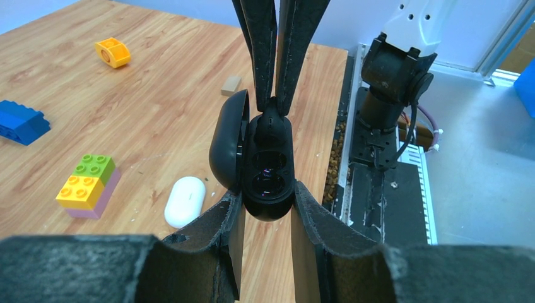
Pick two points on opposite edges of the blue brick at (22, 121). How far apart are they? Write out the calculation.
Real size ≈ 4.9 cm
Edges: (15, 141), (28, 108)
Apparent size = √((28 − 15)² + (141 − 108)²) = 35 px
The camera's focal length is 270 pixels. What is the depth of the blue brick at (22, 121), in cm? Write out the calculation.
Depth = focal length × real size / apparent size = 270 × 4.9 / 35 = 37.8 cm
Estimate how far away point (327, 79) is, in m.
0.56
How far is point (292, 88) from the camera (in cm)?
12.6
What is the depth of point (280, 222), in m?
0.33
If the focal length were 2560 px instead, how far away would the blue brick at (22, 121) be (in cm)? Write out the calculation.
Depth = focal length × real size / apparent size = 2560 × 4.9 / 35 = 358.4 cm
